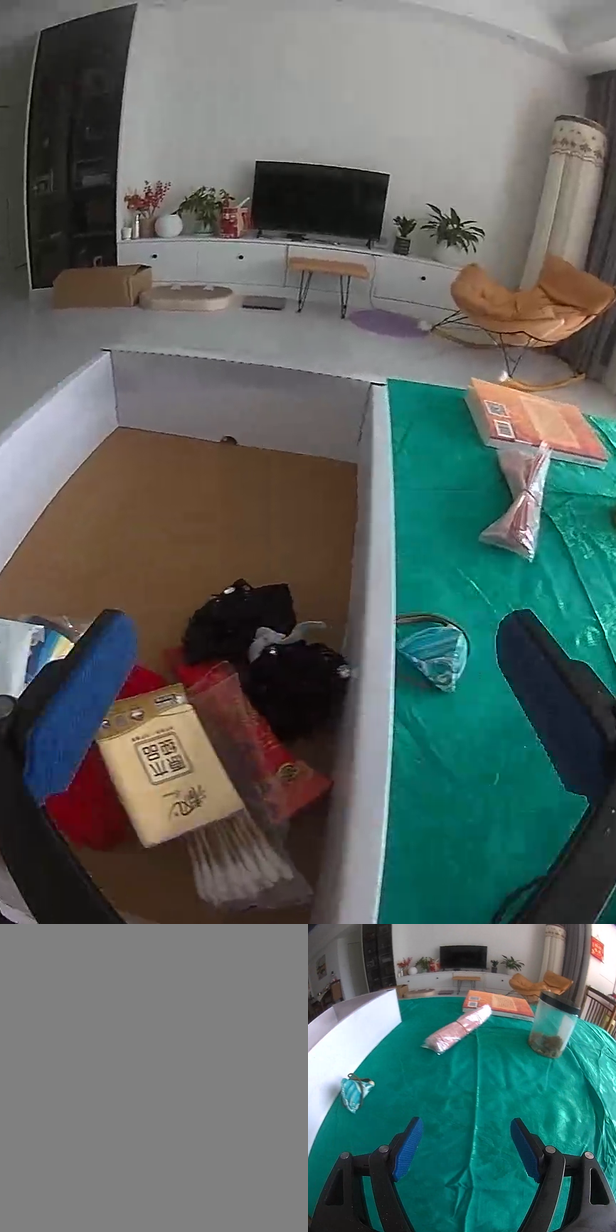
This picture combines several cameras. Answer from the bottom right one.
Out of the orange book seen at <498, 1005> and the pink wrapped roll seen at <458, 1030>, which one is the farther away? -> The orange book, by depth.
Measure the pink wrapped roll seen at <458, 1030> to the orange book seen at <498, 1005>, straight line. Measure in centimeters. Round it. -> roughly 20 centimeters
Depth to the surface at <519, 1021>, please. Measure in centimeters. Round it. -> 34 centimeters or so.
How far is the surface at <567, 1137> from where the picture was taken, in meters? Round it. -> That's 0.13 meters.
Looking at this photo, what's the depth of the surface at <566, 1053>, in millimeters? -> The surface at <566, 1053> sits about 252 millimeters away.
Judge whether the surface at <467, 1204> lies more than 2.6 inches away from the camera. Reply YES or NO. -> YES
